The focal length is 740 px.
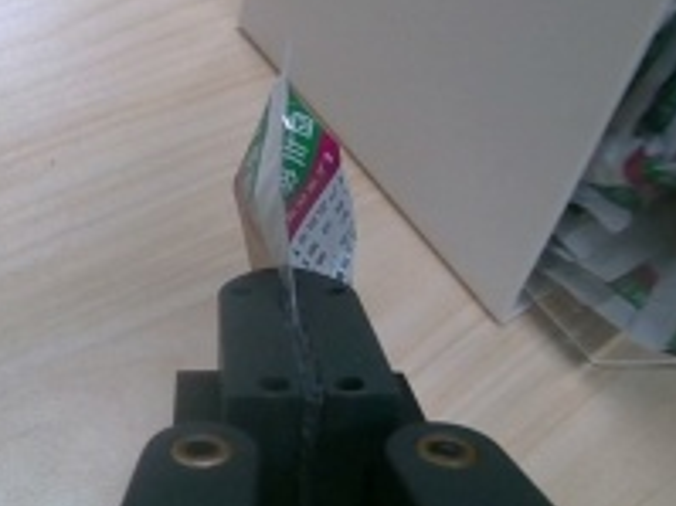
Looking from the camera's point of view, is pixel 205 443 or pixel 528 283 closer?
pixel 205 443

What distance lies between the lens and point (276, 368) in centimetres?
8.7

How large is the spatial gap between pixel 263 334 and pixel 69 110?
13.1cm

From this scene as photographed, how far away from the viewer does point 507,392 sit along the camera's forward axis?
7.63 inches

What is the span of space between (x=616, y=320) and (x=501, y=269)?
0.029 metres

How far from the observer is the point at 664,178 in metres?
0.176

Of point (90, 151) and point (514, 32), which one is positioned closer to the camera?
point (514, 32)

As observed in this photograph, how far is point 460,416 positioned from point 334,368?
0.105 meters

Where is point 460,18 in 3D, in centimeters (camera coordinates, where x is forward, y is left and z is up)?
(17.7, -2.7, 5.3)

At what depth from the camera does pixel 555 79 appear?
0.544 ft

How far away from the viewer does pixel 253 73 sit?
23.1 cm

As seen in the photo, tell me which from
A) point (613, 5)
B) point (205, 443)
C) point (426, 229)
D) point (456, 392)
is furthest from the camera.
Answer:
point (426, 229)

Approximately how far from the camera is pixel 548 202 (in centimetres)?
17.9

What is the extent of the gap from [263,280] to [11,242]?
0.261ft

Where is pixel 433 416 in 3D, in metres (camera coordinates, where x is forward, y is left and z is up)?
(0.182, -0.022, -0.039)

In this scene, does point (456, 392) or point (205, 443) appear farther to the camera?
point (456, 392)

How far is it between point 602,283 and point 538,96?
0.171 feet

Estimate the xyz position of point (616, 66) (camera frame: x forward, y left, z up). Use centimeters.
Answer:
(15.5, -5.3, 3.6)

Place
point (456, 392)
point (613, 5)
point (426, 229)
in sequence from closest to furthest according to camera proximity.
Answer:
1. point (613, 5)
2. point (456, 392)
3. point (426, 229)

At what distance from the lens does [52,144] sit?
0.189m

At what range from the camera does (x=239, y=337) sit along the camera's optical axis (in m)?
0.093

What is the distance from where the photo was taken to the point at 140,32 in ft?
0.737

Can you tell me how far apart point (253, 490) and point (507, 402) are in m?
0.137
